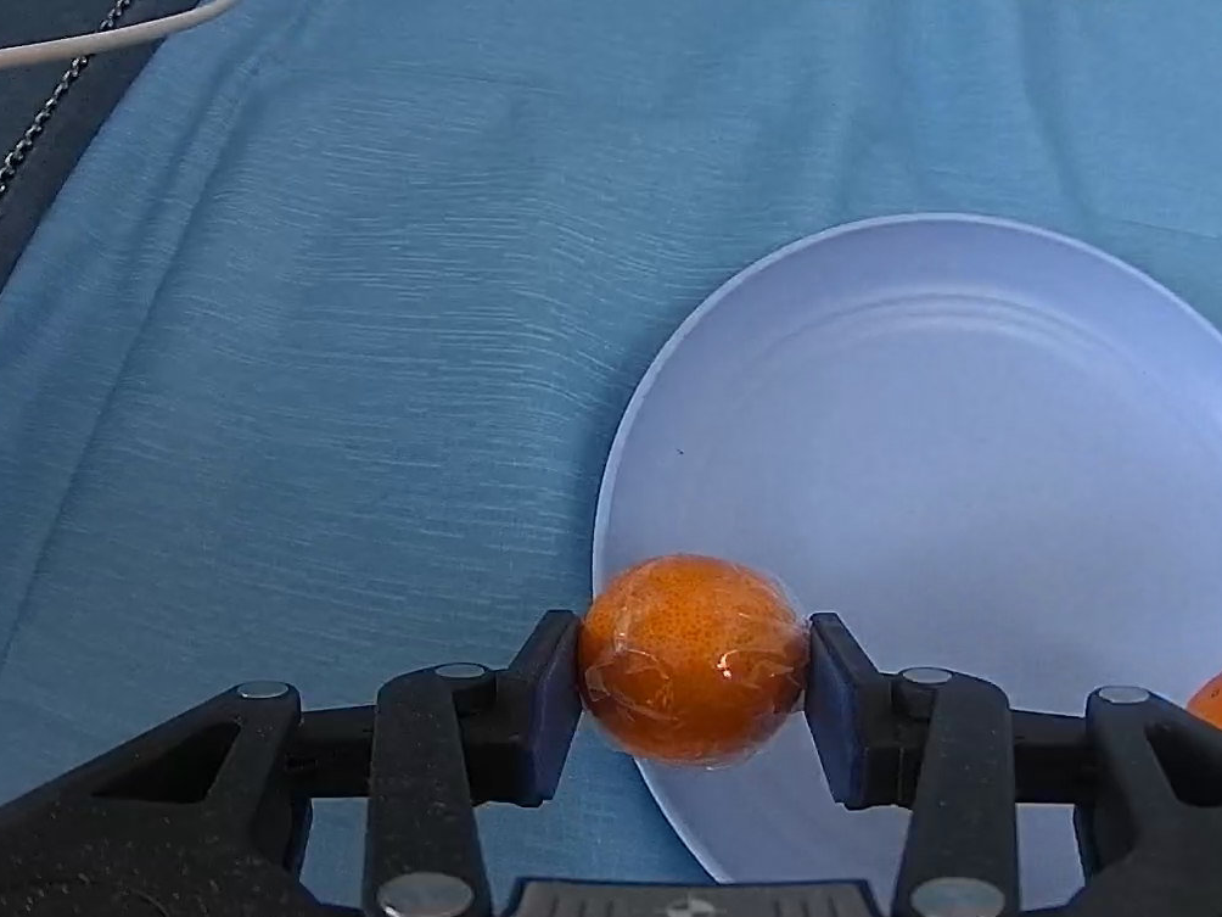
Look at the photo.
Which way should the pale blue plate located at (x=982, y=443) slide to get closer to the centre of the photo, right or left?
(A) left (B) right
A
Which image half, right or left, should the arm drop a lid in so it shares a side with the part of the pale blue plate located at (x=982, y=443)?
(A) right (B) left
A
